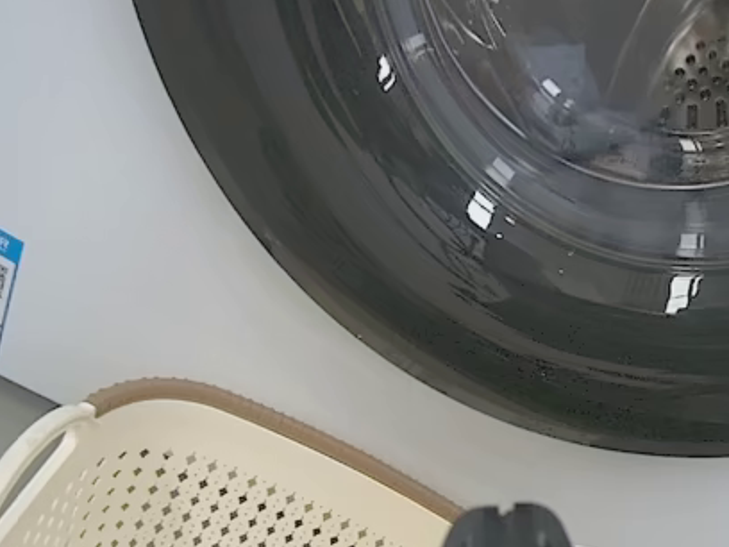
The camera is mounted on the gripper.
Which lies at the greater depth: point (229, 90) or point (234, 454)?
Point (234, 454) is more distant.
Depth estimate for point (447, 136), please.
413 mm.
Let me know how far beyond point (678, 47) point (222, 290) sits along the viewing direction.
The gap is 110 mm.
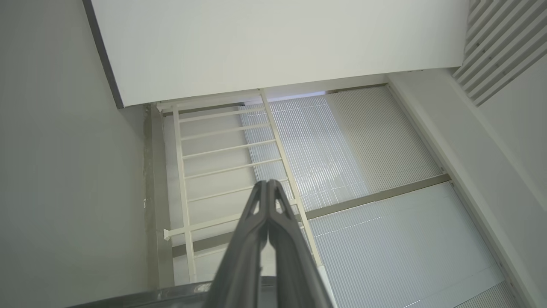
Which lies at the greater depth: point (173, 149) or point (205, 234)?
Point (173, 149) is more distant.
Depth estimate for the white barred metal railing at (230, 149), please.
1444 mm.
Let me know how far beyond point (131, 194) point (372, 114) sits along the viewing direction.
The gap is 500 mm.
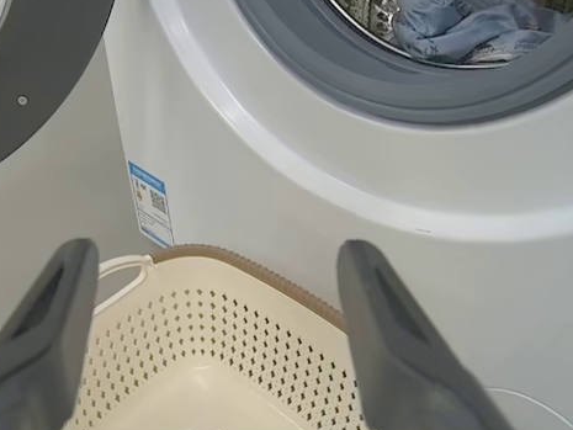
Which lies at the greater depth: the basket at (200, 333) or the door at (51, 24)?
The basket is more distant.
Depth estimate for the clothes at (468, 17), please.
437 mm.
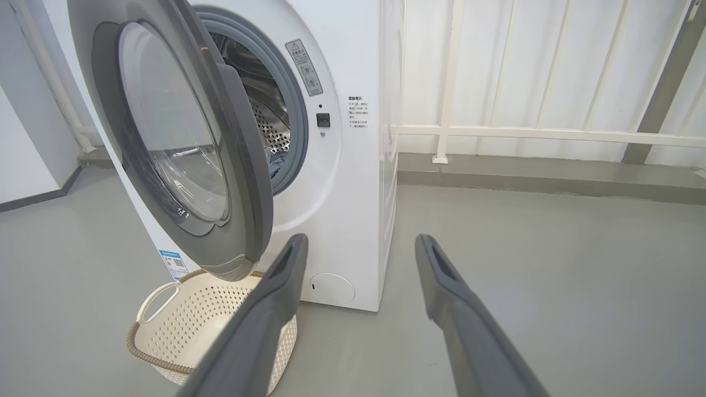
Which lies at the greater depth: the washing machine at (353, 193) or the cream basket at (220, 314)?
The cream basket is more distant.
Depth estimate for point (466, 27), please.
933 mm.
